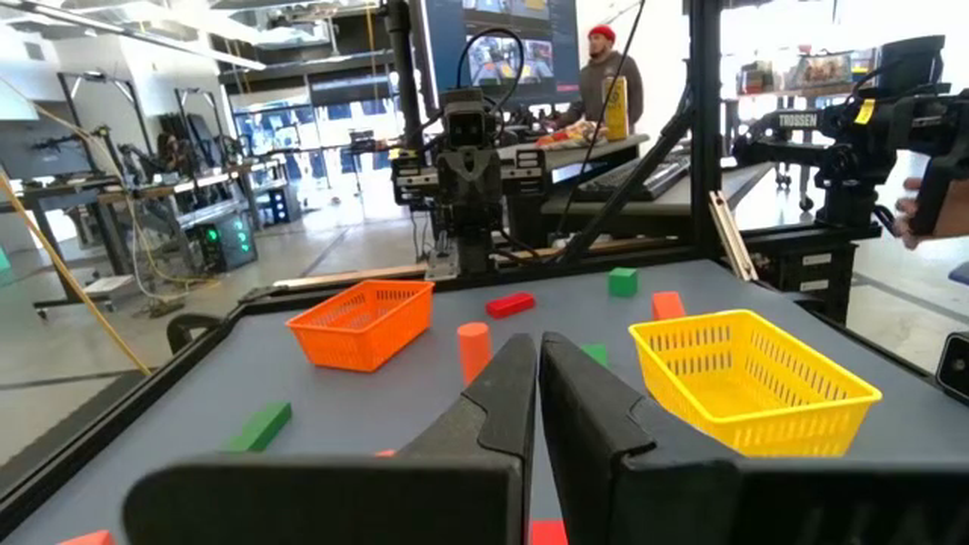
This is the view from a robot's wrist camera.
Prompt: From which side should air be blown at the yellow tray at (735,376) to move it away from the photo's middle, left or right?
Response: left

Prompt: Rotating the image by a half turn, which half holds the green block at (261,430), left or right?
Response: right

